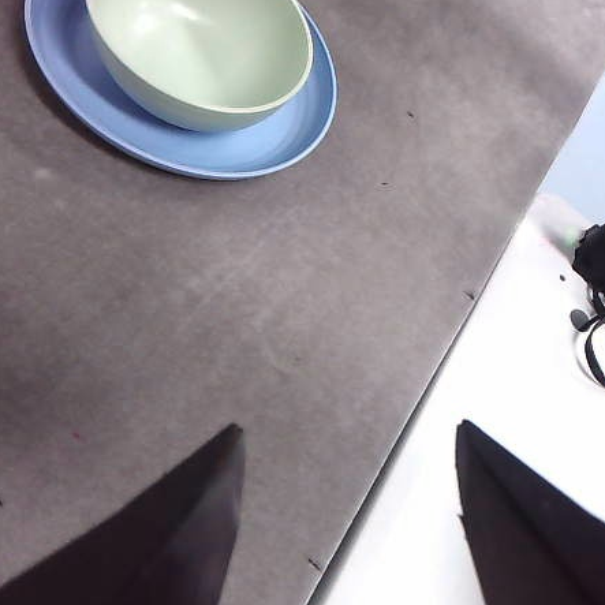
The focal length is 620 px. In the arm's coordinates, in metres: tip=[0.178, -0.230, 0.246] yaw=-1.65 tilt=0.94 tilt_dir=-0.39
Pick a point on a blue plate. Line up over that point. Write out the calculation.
Blue plate: at (279, 141)
Where the gripper would land: (178, 564)
Gap right in the image ~ 0.031 m
Gap up in the image ~ 0.268 m
Image right, in the arm's axes = (cos(yaw), sin(yaw)) = (cos(-1.65), sin(-1.65)) = (-0.079, -0.997)
Image up, in the arm's axes = (-sin(yaw), cos(yaw)) = (0.997, -0.079)
Move = gap right * image right + gap up * image up = 0.031 * (-0.079, -0.997) + 0.268 * (0.997, -0.079) = (0.265, -0.052) m
New position = tip + move = (0.178, -0.230) + (0.265, -0.052) = (0.443, -0.282) m
Distance to move = sqrt(0.265**2 + (-0.052)**2) = 0.270 m
Lined up already (within 0.02 m)? 0.270 >= 0.02, so no
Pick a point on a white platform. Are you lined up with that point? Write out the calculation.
White platform: at (512, 378)
Where the gripper would land: (178, 564)
Gap right in the image ~ 0.220 m
Gap up in the image ~ 0.130 m
Image right, in the arm's axes = (cos(yaw), sin(yaw)) = (cos(-1.65), sin(-1.65)) = (-0.079, -0.997)
Image up, in the arm's axes = (-sin(yaw), cos(yaw)) = (0.997, -0.079)
Move = gap right * image right + gap up * image up = 0.220 * (-0.079, -0.997) + 0.130 * (0.997, -0.079) = (0.112, -0.230) m
New position = tip + move = (0.178, -0.230) + (0.112, -0.230) = (0.290, -0.460) m
Distance to move = sqrt(0.112**2 + (-0.230)**2) = 0.256 m
Lined up (within 0.02 m)? 0.256 >= 0.02, so no
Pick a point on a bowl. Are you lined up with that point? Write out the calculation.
Bowl: at (202, 41)
Where the gripper would land: (178, 564)
Gap right in the image ~ -0.030 m (measured in the arm's xy plane; from this camera angle, the point appears right of the landing spot)
Gap up in the image ~ 0.336 m
Image right, in the arm's axes = (cos(yaw), sin(yaw)) = (cos(-1.65), sin(-1.65)) = (-0.079, -0.997)
Image up, in the arm's axes = (-sin(yaw), cos(yaw)) = (0.997, -0.079)
Move = gap right * image right + gap up * image up = -0.030 * (-0.079, -0.997) + 0.336 * (0.997, -0.079) = (0.337, 0.003) m
New position = tip + move = (0.178, -0.230) + (0.337, 0.003) = (0.515, -0.227) m
Distance to move = sqrt(0.337**2 + 0.003**2) = 0.337 m
Lined up (within 0.02 m)? 0.337 >= 0.02, so no
